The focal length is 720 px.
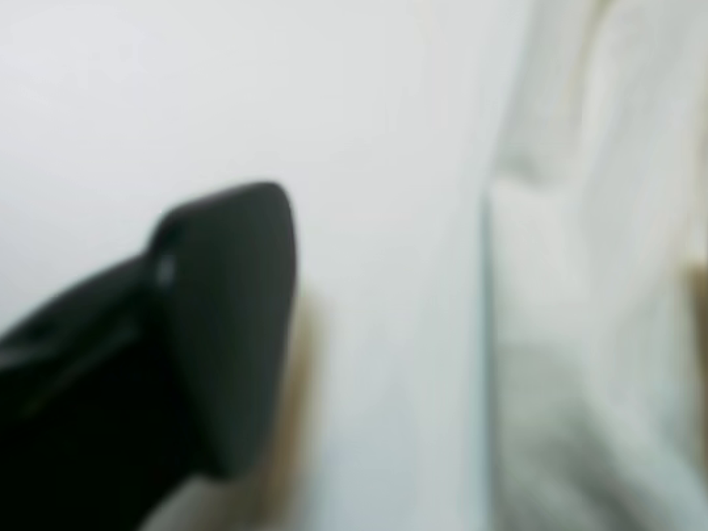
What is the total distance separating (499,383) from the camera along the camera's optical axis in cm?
14.1

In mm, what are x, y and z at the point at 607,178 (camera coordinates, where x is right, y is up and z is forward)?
(57, 20, 153)

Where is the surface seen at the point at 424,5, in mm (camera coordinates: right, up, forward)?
(16, 57, 158)

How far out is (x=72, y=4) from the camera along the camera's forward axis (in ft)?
0.463

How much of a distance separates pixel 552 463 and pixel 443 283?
4.3cm

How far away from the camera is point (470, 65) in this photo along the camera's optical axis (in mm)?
158

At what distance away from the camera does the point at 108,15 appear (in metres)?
0.142

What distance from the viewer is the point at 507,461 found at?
139 mm

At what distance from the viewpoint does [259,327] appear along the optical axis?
0.100 metres

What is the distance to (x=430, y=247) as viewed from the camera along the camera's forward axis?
0.151m

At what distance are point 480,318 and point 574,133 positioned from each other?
0.048m

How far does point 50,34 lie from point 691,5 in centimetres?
13.6

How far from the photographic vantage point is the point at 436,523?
0.139m

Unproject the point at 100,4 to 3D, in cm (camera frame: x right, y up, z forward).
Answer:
(-4.4, 4.7, 14.2)

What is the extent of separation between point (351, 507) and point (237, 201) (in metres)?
0.072

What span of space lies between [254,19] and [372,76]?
25 mm

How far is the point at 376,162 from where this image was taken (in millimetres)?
151
